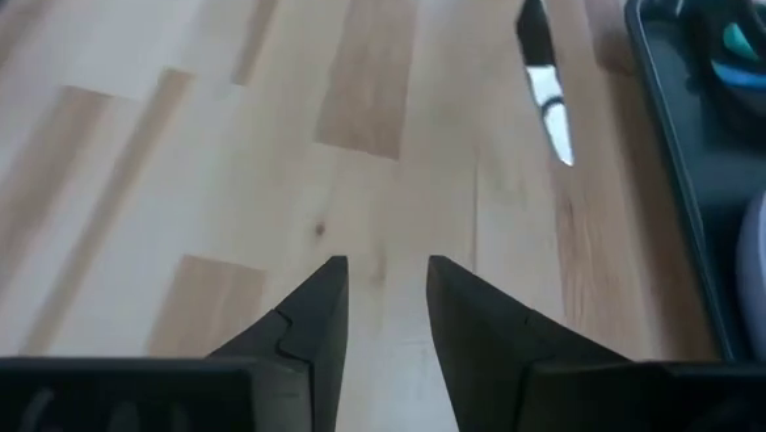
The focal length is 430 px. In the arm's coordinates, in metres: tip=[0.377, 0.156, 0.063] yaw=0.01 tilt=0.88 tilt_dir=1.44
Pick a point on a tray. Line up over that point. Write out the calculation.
Tray: pixel (715, 162)
Spot straight below the gripper: (342, 333)
Offset right in the image ≈ 0.231 m
Offset up in the image ≈ 0.112 m
Image right, in the arm's axes = (cos(yaw), sin(yaw)) = (cos(0.01), sin(0.01)) = (1.000, 0.010)
Image up, in the arm's axes = (-sin(yaw), cos(yaw)) = (-0.010, 1.000)
Move = offset right × image right + offset up × image up = 0.231 × (1.000, 0.010) + 0.112 × (-0.010, 1.000) = (0.230, 0.114) m
New position = tip + move = (0.377, 0.156) + (0.230, 0.114) = (0.607, 0.270) m
Distance to move = √(0.230² + 0.114²) = 0.257 m
Lined up before the move (within 0.02 m)? 0.257 ≥ 0.02, so no
